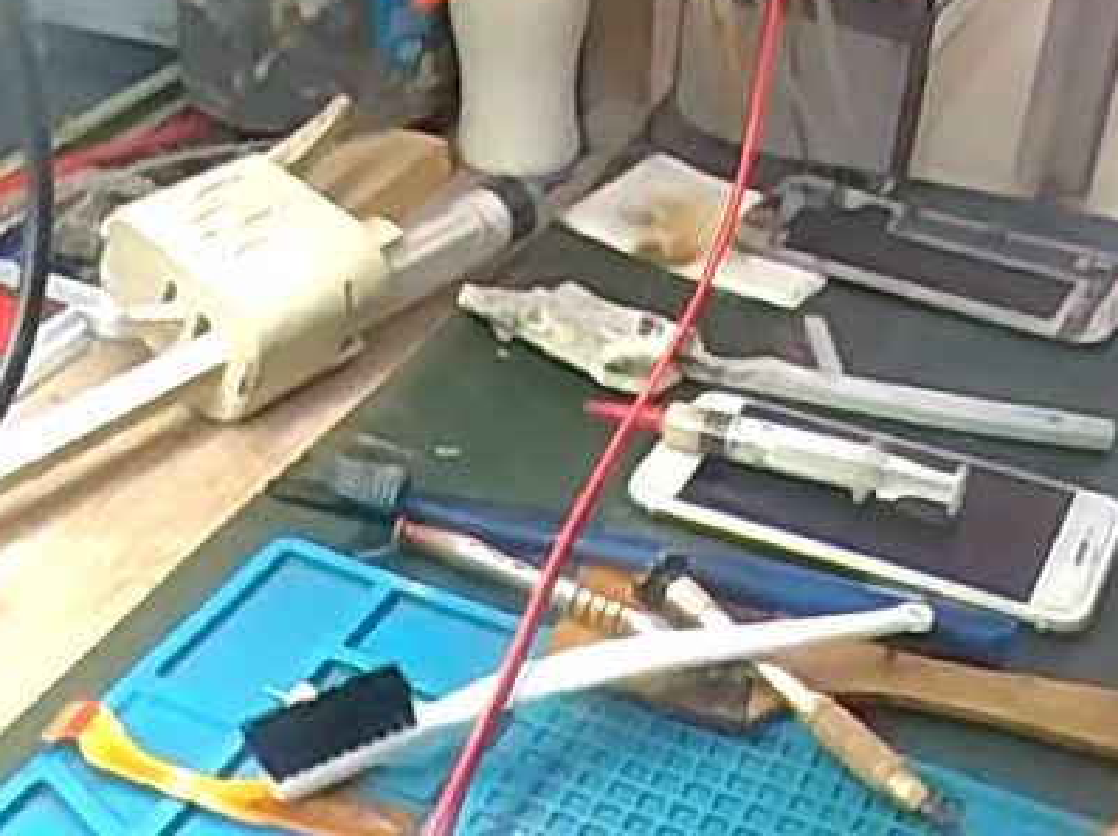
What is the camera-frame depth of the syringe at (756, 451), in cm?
49.1
